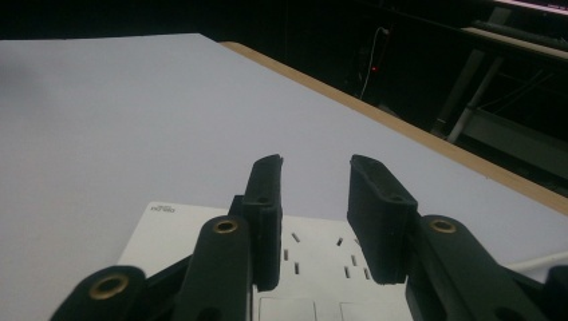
[request] distance camera the point at x=543, y=64
Give it in centimetres.
[reply] 90.0
[request] Estimate the depth separation of the point at x=545, y=165 relative to the point at x=63, y=106. Give it in centimetres.
[reply] 114.1
[request] Checking: how far is the point at x=361, y=258 from the point at x=543, y=64, in centimetres?
[reply] 110.1
[request] The point at x=545, y=165 and the point at x=249, y=30: distance, in centimetres?
[reply] 160.3
[request] What's the depth to the point at x=95, y=245, in centimetres?
[reply] 18.8
